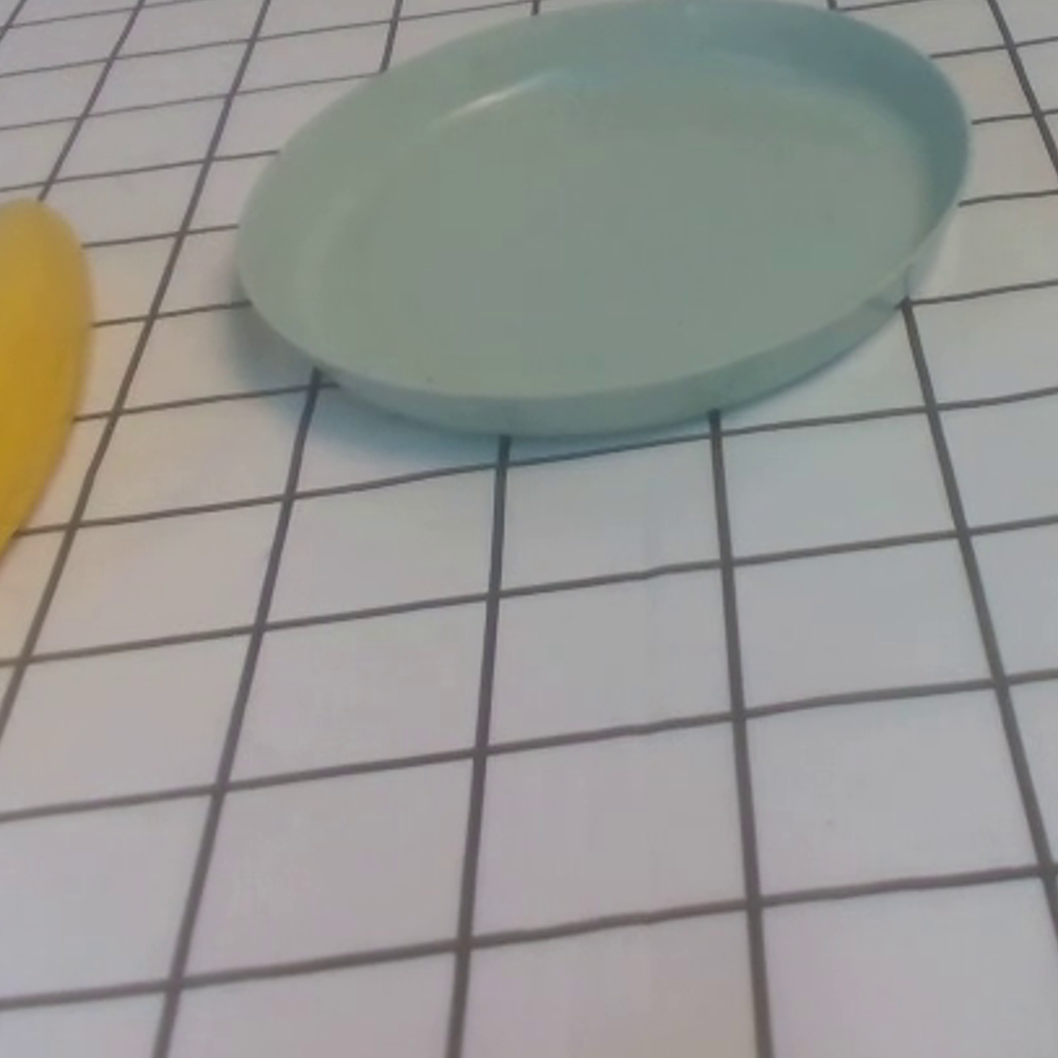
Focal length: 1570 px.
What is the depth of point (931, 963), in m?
0.253
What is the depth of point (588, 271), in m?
0.402
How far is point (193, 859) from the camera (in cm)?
28.6
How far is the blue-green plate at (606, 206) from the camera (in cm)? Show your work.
Physical size ≈ 18.3 cm
Edge pixels: (244, 292), (968, 147)
Apparent size = √((968 − 244)² + (292 − 147)²) = 738 px
Distance = focal length × physical size ÷ apparent size = 1570 × 18.3 ÷ 738 = 38.9 cm
